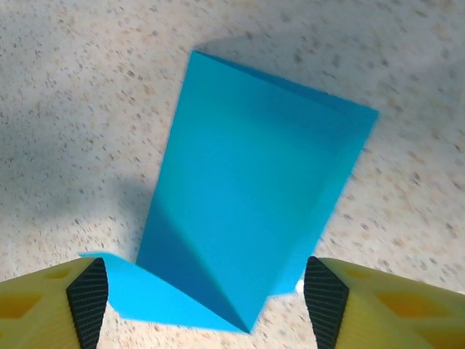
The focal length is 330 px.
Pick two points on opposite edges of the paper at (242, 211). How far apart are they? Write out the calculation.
Real size ≈ 9.1 cm
Opposite edges: (160, 171), (315, 246)
Size in the image = √((315 − 160)² + (246 − 171)²) = 172 px
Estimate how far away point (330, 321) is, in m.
0.076
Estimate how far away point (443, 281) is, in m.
0.128
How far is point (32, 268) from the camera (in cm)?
29.3
